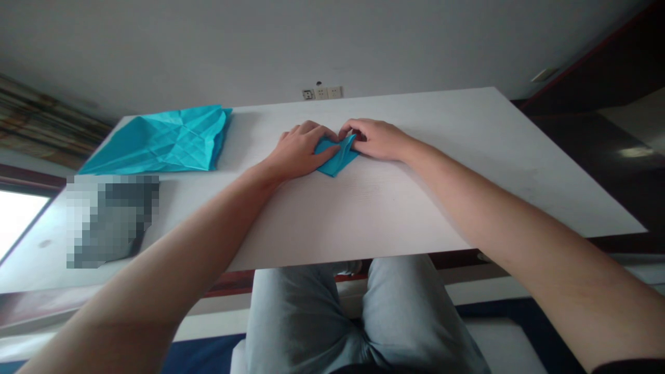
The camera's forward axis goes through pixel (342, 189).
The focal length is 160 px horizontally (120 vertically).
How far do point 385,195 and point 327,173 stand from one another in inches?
4.22

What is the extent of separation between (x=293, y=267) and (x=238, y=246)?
0.755 feet

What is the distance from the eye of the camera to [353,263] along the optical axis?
702mm

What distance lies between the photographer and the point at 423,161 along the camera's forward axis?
0.230 m

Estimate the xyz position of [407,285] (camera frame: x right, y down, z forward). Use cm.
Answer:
(13.6, 26.5, 33.6)

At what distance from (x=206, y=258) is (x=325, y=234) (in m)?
0.146

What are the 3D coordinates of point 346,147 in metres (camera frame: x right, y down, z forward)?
(0.006, -0.096, 0.275)

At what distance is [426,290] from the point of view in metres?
0.330

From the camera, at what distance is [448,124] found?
33.5 centimetres

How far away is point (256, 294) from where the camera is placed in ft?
1.197

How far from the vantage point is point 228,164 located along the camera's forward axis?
297 mm

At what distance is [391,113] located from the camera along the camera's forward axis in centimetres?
35.4

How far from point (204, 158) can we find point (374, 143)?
305mm

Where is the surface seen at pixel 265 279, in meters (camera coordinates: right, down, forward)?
(-0.178, 0.273, 0.370)

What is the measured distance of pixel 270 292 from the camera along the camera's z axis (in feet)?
1.153

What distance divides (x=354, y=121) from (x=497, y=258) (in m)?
0.322

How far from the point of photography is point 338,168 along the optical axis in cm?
27.6
